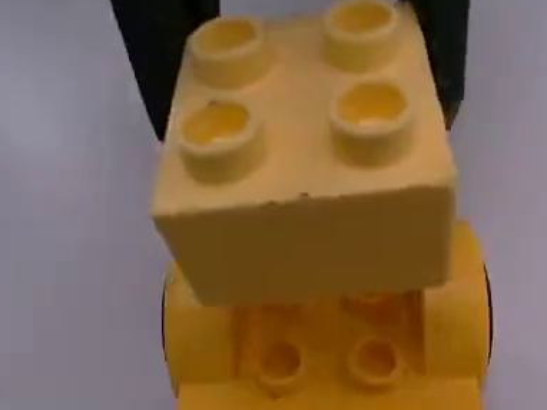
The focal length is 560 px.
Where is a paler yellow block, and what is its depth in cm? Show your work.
Position in the image: (307, 175)
Edge pixels: (159, 167), (445, 138)
Apparent size = sqrt((445 - 159)^2 + (167 - 138)^2) = 287 px
Real size: about 3.2 cm
Distance = focal length * real size / apparent size = 560 * 3.2 / 287 = 6.2 cm
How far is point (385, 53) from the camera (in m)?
0.069
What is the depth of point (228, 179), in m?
0.062
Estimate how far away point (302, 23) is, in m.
0.076
